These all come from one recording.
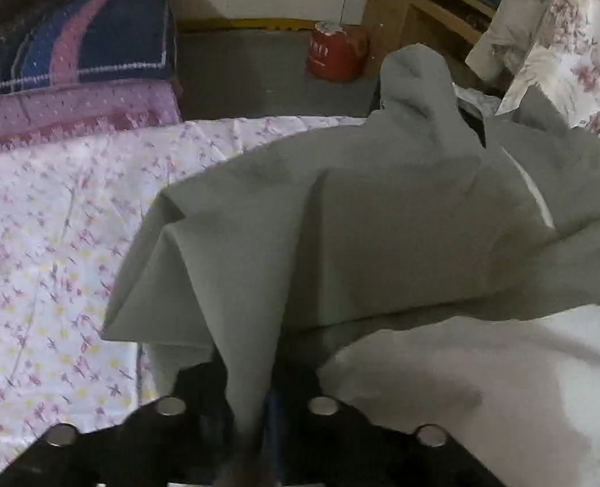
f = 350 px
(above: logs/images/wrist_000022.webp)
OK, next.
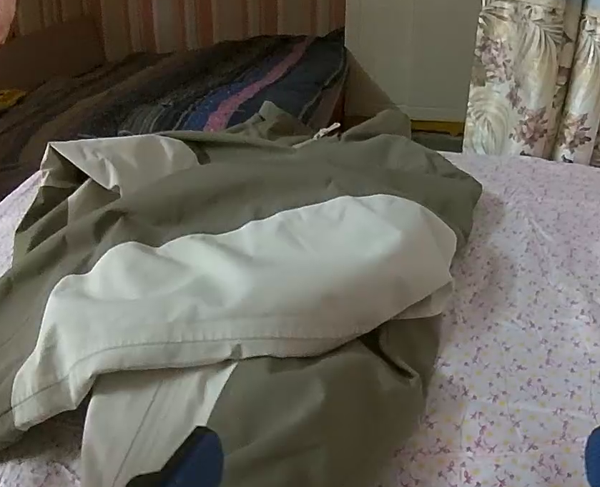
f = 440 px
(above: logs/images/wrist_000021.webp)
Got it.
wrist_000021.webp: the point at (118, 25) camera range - 3428 mm
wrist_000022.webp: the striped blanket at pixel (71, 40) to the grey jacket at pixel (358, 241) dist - 1046 mm
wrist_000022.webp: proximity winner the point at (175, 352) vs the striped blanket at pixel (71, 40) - the point at (175, 352)
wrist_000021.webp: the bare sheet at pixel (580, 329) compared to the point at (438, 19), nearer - the bare sheet at pixel (580, 329)
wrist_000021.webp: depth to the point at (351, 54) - 2648 mm
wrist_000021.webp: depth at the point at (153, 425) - 196 mm
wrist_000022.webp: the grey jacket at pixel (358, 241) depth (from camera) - 128 mm
